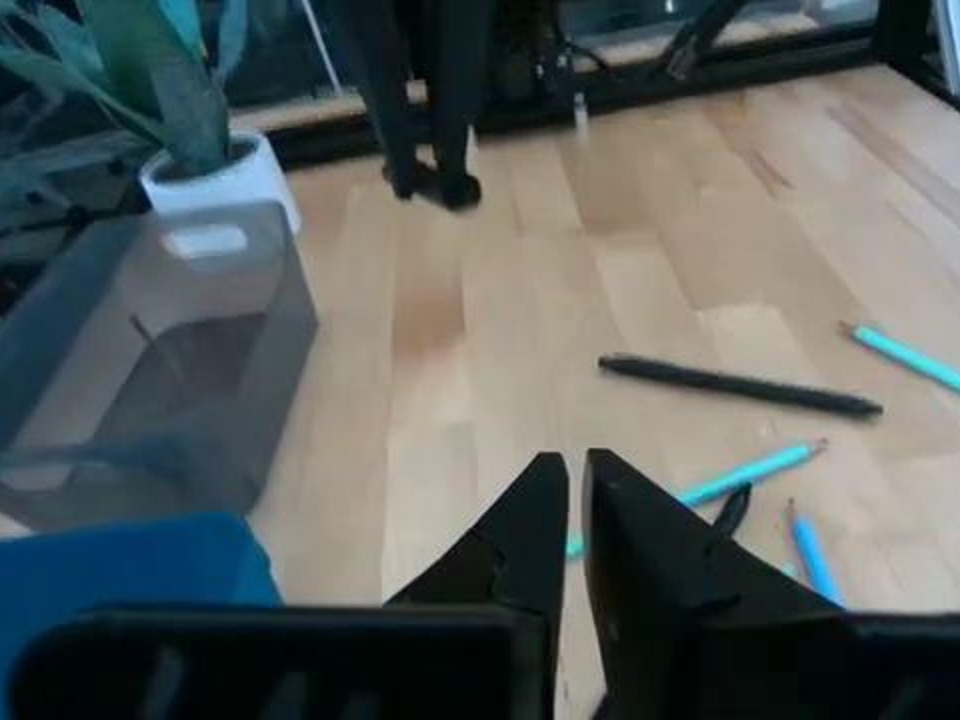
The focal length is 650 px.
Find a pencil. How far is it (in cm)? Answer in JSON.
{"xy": [645, 369], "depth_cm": 35.9}
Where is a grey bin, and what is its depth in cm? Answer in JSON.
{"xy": [113, 413], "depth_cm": 39.4}
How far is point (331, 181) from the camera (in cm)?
59.5
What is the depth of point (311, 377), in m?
0.40
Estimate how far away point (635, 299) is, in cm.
41.2
